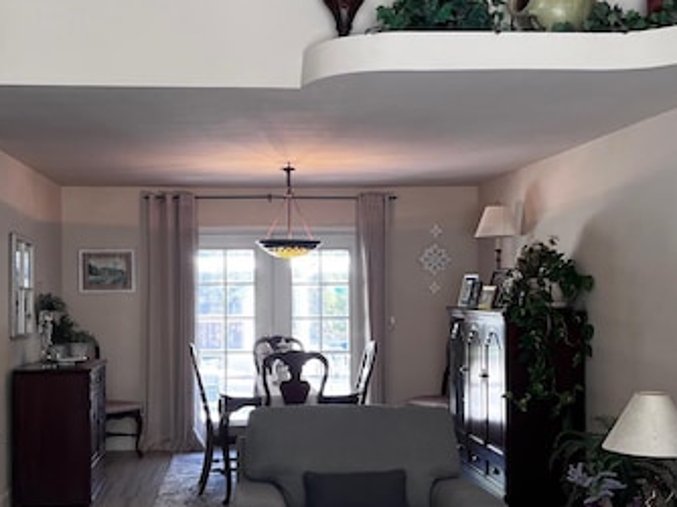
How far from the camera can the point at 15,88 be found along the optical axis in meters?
4.17

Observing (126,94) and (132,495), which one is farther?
(132,495)

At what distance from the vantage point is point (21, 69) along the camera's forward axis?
13.4ft

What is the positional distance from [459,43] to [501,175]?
4.22 metres

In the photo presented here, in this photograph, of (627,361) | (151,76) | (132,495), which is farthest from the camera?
(132,495)

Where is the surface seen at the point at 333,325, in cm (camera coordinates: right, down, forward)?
(-5, 69, 893)

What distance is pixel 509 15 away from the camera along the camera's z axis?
14.2 feet

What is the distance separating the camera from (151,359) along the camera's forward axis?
847 centimetres

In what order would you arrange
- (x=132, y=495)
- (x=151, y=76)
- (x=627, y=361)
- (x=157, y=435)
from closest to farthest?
(x=151, y=76) < (x=627, y=361) < (x=132, y=495) < (x=157, y=435)

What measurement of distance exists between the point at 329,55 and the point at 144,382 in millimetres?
5247

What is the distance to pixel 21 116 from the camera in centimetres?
485

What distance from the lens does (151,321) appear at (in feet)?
27.8

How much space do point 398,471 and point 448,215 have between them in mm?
4912

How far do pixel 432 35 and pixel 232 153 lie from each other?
267 cm

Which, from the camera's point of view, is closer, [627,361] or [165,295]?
[627,361]

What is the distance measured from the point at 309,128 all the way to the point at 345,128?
0.21 metres

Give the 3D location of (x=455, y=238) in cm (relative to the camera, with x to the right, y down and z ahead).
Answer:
(110, -14, 893)

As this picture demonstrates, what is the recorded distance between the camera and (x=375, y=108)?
478 centimetres

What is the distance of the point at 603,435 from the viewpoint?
17.2 feet

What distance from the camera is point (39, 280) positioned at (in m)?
7.44

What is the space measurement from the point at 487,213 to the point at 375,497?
3.79m

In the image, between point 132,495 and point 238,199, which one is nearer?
point 132,495

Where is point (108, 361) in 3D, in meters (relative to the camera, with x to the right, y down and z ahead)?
(-2.13, 1.01, 8.51)
